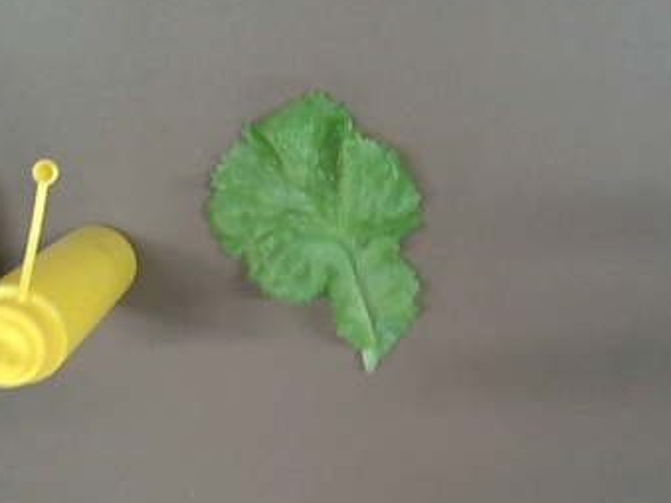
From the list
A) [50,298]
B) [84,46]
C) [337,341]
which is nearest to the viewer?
[50,298]

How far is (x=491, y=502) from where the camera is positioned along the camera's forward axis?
526 mm

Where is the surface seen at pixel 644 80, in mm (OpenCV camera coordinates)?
(180, -99, 458)

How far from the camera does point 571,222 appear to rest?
1.570ft

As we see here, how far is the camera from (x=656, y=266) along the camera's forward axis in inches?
19.14

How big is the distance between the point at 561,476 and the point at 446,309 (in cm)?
15.1

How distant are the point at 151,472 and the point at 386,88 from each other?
29.8 cm

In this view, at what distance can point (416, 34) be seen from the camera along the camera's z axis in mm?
451

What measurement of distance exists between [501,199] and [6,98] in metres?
0.30

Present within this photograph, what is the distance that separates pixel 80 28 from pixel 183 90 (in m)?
0.07

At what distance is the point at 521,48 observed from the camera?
453 mm

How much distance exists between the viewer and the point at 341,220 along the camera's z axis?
0.46 meters

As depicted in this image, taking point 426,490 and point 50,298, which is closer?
point 50,298

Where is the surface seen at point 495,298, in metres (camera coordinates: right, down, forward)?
(0.102, 0.030, 0.490)

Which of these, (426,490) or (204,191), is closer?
(204,191)

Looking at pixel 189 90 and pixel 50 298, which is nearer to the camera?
pixel 50 298

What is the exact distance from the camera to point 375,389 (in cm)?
50.4

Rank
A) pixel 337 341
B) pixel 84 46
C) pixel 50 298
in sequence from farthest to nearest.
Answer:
pixel 337 341 > pixel 84 46 > pixel 50 298

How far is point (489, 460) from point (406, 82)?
0.26m

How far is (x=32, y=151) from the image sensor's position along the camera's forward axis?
0.46 metres

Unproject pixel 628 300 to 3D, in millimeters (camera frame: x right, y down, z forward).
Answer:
(189, 31, 491)

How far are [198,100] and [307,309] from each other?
14.3 cm

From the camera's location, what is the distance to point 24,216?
0.47 meters
